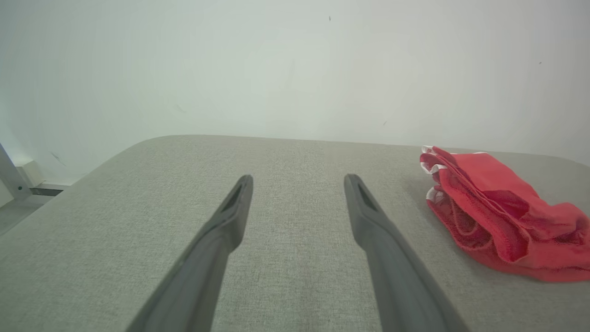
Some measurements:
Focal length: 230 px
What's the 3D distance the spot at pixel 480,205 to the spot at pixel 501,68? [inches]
That's roughly 23.1 in.
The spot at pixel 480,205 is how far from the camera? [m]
0.218 m.
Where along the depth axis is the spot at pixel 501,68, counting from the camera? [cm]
Roughly 56.1 cm from the viewpoint.
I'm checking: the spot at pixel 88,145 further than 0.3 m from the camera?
Yes.
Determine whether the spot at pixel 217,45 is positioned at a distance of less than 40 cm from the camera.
No.
